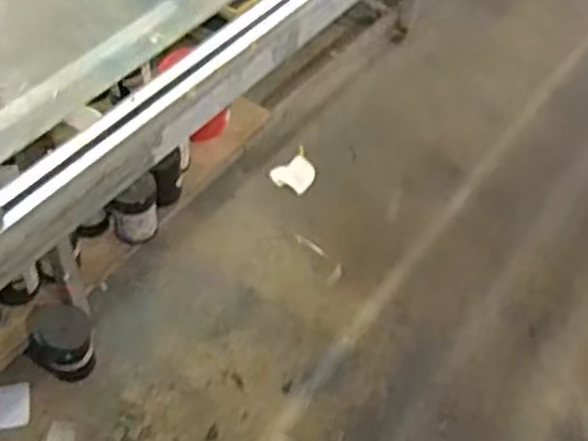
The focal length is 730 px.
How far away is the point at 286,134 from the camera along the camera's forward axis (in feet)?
6.58

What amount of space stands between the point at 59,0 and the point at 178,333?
2.520 feet

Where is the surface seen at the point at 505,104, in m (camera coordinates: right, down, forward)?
(0.605, -0.332, 2.133)

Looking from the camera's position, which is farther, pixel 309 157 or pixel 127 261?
pixel 309 157

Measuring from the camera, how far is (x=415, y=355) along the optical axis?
1674 millimetres

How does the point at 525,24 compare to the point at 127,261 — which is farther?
the point at 525,24

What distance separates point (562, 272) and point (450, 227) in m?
0.29

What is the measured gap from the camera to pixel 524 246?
183.5 centimetres

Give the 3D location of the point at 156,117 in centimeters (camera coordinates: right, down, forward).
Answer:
(-19.6, -14.6, 104.7)

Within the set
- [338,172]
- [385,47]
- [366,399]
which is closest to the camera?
[366,399]

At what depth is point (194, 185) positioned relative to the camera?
1.84 metres

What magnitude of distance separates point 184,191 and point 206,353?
42.2cm

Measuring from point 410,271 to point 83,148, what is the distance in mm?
1029

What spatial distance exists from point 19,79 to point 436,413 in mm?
1072

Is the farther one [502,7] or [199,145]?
[502,7]

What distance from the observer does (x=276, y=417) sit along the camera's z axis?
61.09 inches

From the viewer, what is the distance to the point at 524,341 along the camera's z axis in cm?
171.3

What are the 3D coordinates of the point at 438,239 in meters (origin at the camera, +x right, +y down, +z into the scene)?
(0.365, 0.049, 1.862)

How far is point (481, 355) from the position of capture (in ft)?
5.54

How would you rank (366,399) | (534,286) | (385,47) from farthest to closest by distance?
(385,47), (534,286), (366,399)

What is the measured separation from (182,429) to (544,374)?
0.82 meters

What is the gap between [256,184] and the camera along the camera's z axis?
76.26 inches

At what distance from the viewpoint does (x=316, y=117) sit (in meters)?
2.07
